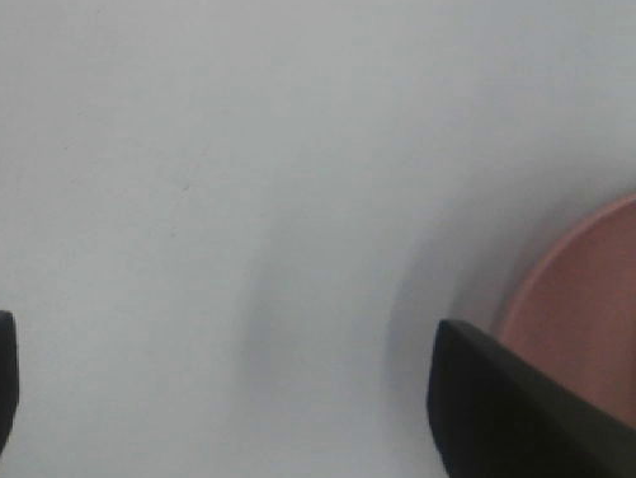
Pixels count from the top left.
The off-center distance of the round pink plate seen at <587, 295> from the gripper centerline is 6.0 in to the right.
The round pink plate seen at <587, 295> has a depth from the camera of 10.6 in.
